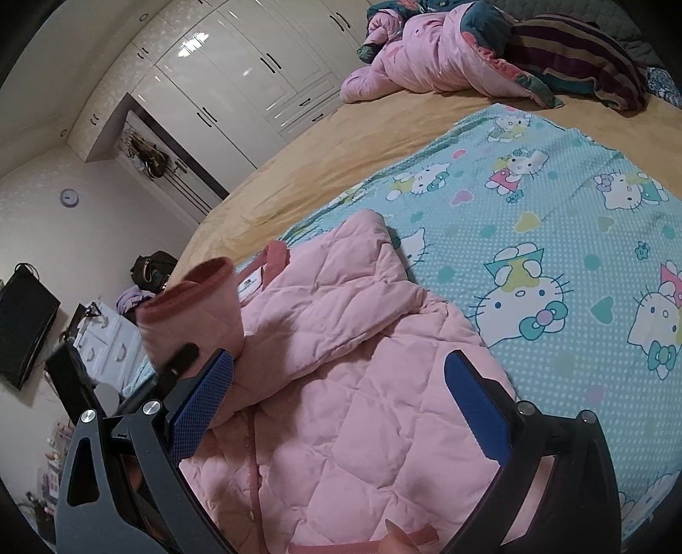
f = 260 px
what depth is the spot at pixel (165,202) at
Answer in mm. Roughly is fine. Leave out the unit.
=> 2822
Of the spot at pixel (275,444) and the spot at pixel (158,395), which is a longer way from the camera?
=> spot at pixel (275,444)
What depth would a depth sensor at the camera report for the spot at pixel (241,433), in mm? Roughly is fine. Leave out the unit.
=> 276
What's the depth to the spot at pixel (388,284), in mm? Roughly is fine. Leave out the unit.
=> 268
